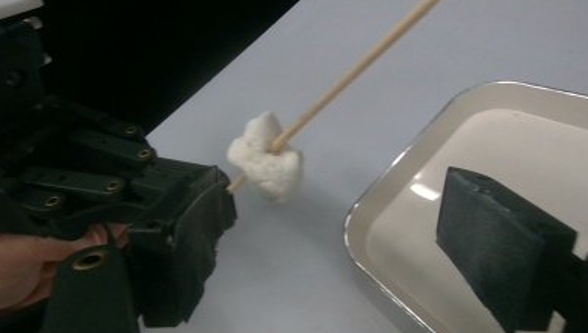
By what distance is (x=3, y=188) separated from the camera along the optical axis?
13.1 centimetres

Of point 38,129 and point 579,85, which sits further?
point 579,85

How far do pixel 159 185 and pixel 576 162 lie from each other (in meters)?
0.21

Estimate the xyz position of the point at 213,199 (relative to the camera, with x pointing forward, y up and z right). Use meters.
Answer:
(0.094, -0.009, -0.023)

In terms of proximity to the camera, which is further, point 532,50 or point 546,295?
point 532,50

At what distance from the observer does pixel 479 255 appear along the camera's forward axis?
0.284ft

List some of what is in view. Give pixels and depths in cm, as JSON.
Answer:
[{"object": "marshmallow", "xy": [266, 165], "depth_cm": 11.8}]

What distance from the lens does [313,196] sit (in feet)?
0.82

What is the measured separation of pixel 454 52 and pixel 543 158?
0.12 metres

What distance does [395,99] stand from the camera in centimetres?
26.9

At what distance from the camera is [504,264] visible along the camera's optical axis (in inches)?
3.06

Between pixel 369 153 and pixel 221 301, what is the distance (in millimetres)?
153

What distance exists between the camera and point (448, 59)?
26.7 cm

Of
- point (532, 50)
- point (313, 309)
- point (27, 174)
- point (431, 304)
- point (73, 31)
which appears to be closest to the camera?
point (27, 174)

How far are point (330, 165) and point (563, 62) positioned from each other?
0.560 feet

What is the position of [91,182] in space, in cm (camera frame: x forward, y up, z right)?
(14.3, -0.7, -8.8)

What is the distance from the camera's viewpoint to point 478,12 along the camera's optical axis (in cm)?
28.4

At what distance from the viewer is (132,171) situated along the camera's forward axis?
0.518 feet
